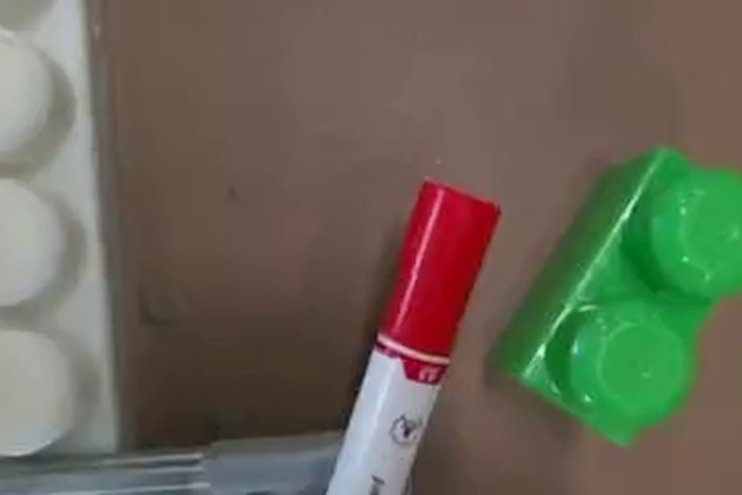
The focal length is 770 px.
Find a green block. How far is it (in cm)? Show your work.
Position in the image: (673, 235)
Edges: (566, 409), (717, 169)
Apparent size = √((717 - 566)² + (409 - 169)²) = 284 px
Actual size ≈ 5.8 cm
Depth = focal length × actual size / apparent size = 770 × 5.8 / 284 = 15.7 cm
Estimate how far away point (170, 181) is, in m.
0.20
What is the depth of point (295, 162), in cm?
20.0
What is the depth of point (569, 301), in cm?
16.9
